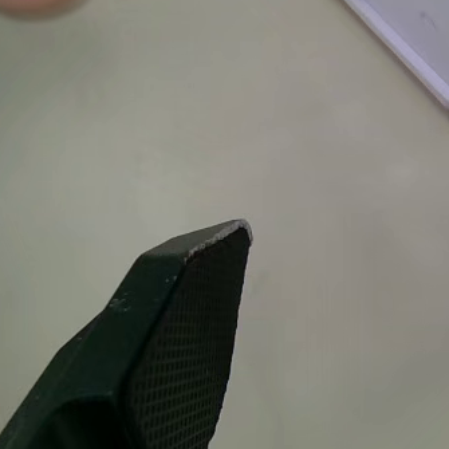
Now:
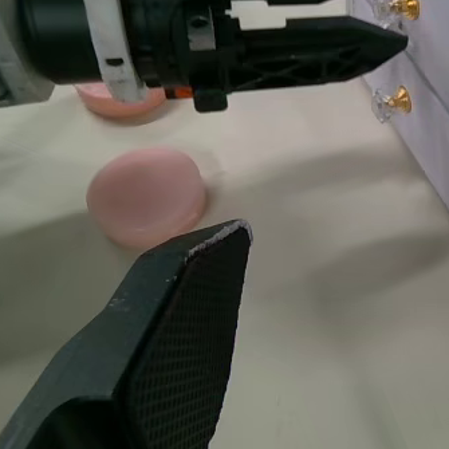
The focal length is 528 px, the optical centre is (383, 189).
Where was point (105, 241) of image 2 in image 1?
out of view
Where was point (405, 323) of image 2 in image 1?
[276, 44]
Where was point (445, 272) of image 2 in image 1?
[309, 10]
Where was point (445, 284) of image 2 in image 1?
[310, 18]
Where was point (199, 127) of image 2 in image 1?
out of view
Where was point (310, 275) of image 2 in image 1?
[189, 17]
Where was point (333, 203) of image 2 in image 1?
out of view
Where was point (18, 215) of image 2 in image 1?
out of view
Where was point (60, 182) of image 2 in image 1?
out of view
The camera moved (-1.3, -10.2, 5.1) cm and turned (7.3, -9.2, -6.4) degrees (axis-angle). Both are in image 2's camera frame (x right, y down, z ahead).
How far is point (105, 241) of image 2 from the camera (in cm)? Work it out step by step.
In image 1: out of view, so can't triangulate
Estimated depth ~ 24.7 cm
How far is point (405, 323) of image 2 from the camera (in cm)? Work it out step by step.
In image 1: (276, 44)
Lens distortion: small
Without the rotation = (276, 44) rotated by (-7.3, 9.2, 6.4) degrees = (376, 110)
Parallax in y = 110 - 323 = -213 px
Pixels from centre = 110 - 189 = -79 px
Depth = (focal length * move down - pixels from centre * move ahead) / parallax = (528 * (-10.2) - (-79) * 5.1) / (-213) = (-5385.6 - (-402.9)) / (-213) = -4982.7 / (-213) = 23.4 cm
